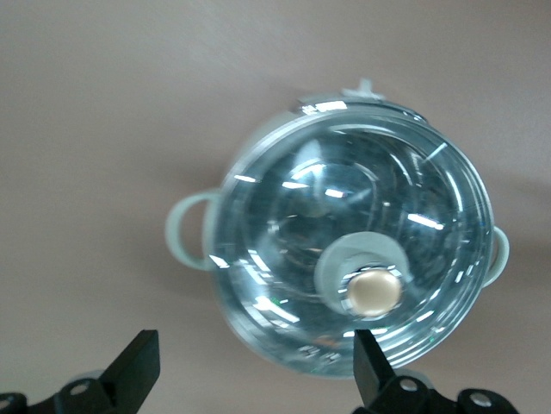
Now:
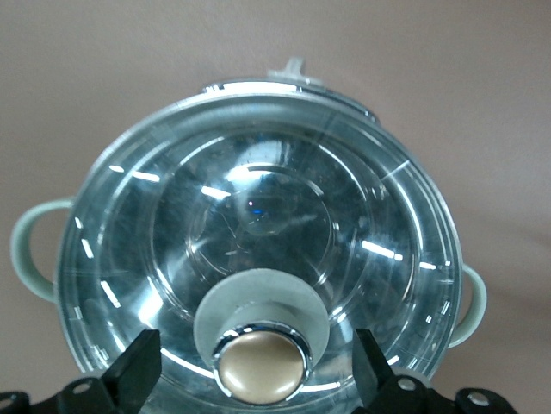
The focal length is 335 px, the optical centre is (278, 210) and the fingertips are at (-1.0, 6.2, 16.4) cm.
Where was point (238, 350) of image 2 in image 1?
[359, 283]
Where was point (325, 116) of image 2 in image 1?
[391, 123]
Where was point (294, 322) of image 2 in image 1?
[389, 263]
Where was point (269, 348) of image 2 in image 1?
[378, 279]
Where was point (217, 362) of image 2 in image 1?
[344, 294]
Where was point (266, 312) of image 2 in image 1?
[371, 258]
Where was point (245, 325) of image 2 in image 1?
[361, 267]
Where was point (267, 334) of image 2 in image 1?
[375, 270]
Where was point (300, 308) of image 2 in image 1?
[388, 255]
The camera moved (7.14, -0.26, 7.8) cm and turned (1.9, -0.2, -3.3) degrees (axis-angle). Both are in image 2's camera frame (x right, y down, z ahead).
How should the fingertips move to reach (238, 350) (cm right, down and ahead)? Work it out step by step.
In image 1: (359, 283)
Lens distortion: small
Corrected for the turn = (359, 283) rotated by (-1.9, 0.2, 3.3) degrees = (356, 299)
Disparity in x = 356 − 238 = 118 px
Pixels from centre = 356 − 278 = 78 px
Depth = (focal length × move right − pixels from centre × move ahead) / disparity = (335 × 7.14 − 78 × 7.8) / 118 = (2391.9 − 608.4) / 118 = 1783.5 / 118 = 15.1 cm
Right of the camera = (x − centre x) × depth / focal length = (238 − 278) × 15.1 / 335 = -1.8 cm
Down from the camera = (y − centre y) × depth / focal length = (350 − 210) × 15.1 / 335 = 6.3 cm
From the fingertips = (right, down, depth) − fingertips = (-1.8, 6.3, 15.1) − (-1.0, 6.2, 16.4) = (-0.8, 0.1, -1.3) cm
Between the fingers? yes
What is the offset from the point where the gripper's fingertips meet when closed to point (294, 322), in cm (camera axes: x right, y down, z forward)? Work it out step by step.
In image 1: (389, 263)
Lens distortion: small
Corrected for the turn = (389, 263) rotated by (-1.9, 0.2, 3.3) degrees = (387, 281)
Disparity in x = 387 − 294 = 93 px
Pixels from centre = 387 − 278 = 109 px
Depth = (focal length × move right − pixels from centre × move ahead) / disparity = (335 × 7.14 − 109 × 7.8) / 93 = (2391.9 − 850.2) / 93 = 1541.7 / 93 = 16.6 cm
Right of the camera = (x − centre x) × depth / focal length = (294 − 278) × 16.6 / 335 = 0.8 cm
Down from the camera = (y − centre y) × depth / focal length = (322 − 210) × 16.6 / 335 = 5.5 cm
From the fingertips = (right, down, depth) − fingertips = (0.8, 5.5, 16.6) − (-1.0, 6.2, 16.4) = (1.8, -0.7, 0.2) cm
Between the fingers? yes
